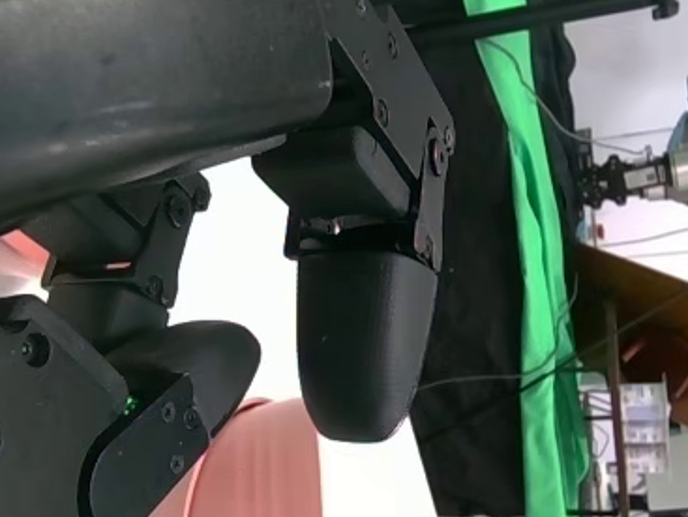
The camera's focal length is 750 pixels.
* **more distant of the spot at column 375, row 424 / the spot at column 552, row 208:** the spot at column 552, row 208
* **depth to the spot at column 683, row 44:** 191.7 centimetres
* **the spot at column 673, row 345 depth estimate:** 115.9 centimetres
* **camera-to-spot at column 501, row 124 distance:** 88.3 centimetres
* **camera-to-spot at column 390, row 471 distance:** 62.8 centimetres
